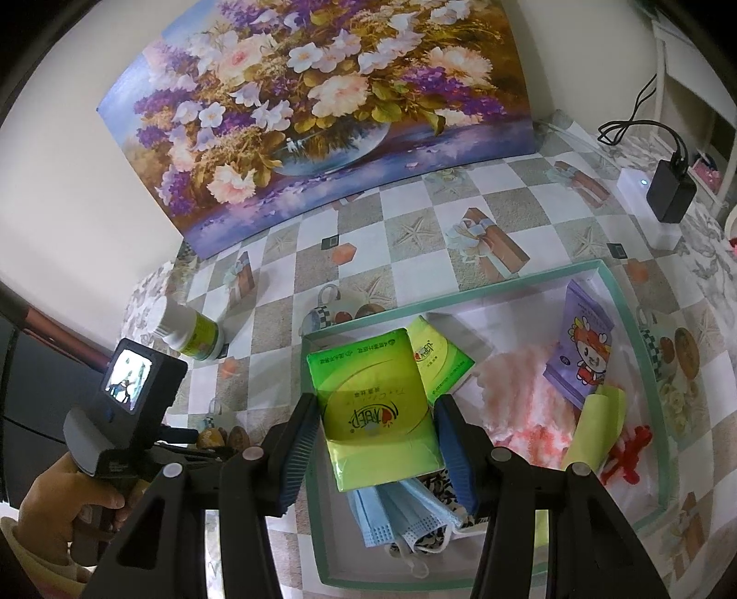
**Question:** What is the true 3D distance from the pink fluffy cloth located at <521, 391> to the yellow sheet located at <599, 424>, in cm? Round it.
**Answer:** 6 cm.

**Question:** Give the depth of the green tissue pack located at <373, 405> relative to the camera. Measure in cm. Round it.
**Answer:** 11 cm.

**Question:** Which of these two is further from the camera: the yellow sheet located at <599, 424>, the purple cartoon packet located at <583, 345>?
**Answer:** The purple cartoon packet.

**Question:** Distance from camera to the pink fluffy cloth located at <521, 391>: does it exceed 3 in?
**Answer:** Yep.

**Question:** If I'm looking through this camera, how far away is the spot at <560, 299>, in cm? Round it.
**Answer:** 22 cm.

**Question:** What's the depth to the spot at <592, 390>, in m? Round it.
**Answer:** 0.15 m.

